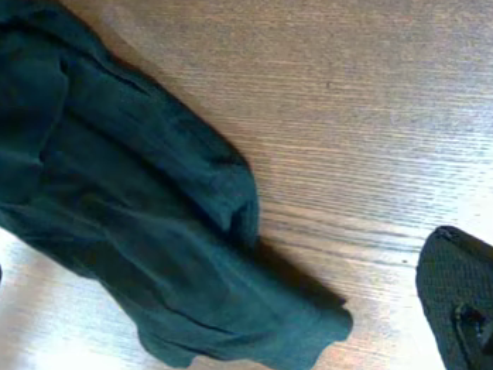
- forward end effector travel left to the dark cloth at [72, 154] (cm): 18.6
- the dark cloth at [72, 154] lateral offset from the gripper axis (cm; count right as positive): -8.5
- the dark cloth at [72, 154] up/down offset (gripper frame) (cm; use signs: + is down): 6.2
